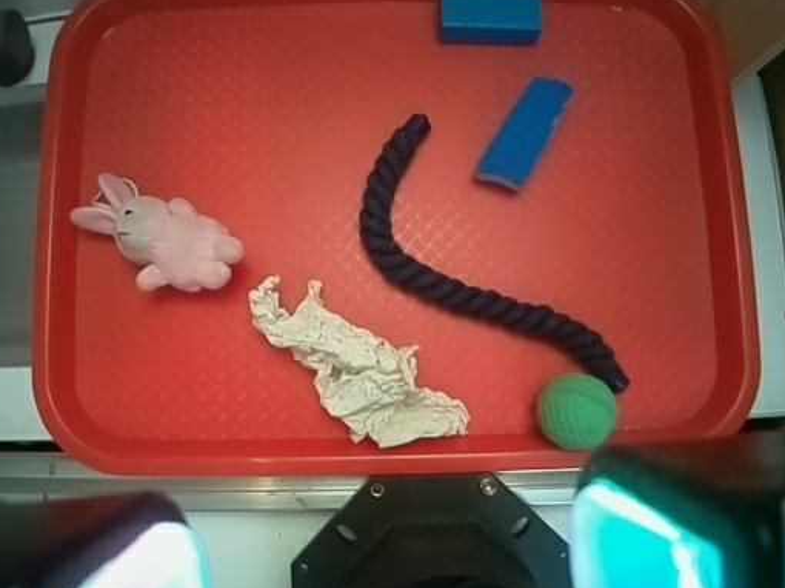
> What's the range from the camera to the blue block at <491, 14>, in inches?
Around 11.5 inches.
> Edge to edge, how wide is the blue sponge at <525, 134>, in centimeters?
Around 2.7 centimeters.
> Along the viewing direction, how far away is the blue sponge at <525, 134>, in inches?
Around 11.0 inches.
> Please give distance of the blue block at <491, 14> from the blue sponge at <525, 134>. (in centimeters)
Around 8.1 centimeters.
